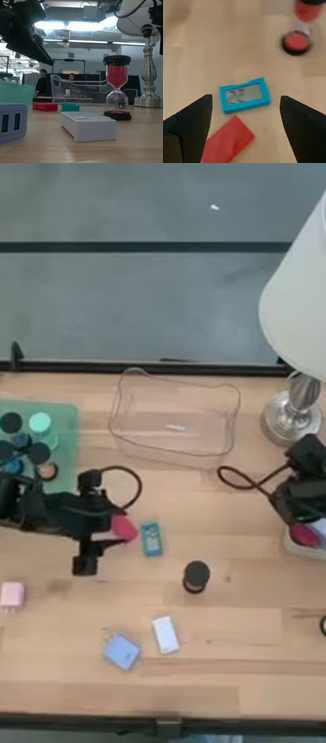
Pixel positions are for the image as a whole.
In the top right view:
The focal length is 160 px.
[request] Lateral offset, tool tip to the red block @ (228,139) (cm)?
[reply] 1.2 cm left, roughly.
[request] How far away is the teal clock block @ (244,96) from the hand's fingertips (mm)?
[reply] Estimated at 104 mm.
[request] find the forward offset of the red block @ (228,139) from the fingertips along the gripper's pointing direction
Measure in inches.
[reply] Still 2.0 in.
